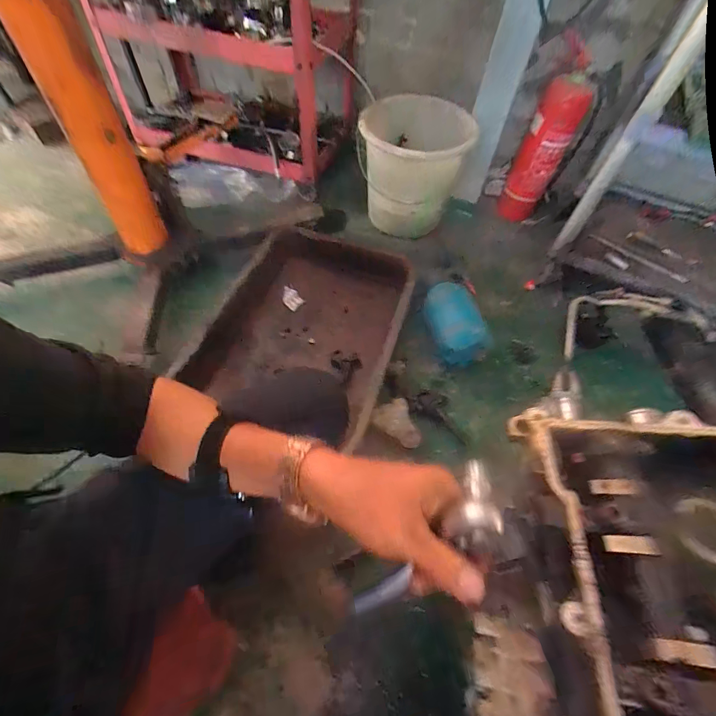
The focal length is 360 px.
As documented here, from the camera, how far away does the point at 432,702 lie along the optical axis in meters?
0.580

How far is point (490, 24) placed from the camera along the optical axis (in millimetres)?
950

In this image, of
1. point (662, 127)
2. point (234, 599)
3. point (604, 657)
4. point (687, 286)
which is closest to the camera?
point (604, 657)

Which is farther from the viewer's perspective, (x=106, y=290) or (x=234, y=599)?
(x=106, y=290)

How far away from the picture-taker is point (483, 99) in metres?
1.036

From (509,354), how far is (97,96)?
1.017 metres

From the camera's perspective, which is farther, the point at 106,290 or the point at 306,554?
the point at 106,290

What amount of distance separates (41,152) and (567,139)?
1791 mm

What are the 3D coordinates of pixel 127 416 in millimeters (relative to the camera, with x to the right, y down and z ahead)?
(-222, 56, 345)

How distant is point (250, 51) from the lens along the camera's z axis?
2.722ft

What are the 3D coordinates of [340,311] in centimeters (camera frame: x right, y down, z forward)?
(-5.2, -13.5, 104.6)

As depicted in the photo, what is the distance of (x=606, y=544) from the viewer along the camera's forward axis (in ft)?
0.756

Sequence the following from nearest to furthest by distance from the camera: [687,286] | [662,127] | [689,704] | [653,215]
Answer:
[689,704] → [662,127] → [687,286] → [653,215]

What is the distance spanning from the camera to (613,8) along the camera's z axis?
0.970 metres

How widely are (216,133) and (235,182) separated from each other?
0.691 ft

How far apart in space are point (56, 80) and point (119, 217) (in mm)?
291

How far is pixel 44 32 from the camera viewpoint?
0.585 metres

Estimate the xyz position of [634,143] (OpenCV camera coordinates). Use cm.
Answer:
(59.8, -46.5, 77.6)

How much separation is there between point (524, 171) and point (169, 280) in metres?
1.131

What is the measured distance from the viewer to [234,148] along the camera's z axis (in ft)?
3.779

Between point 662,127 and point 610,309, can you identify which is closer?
point 662,127

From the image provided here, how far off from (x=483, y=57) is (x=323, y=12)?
1.532 feet

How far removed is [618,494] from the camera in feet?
0.801
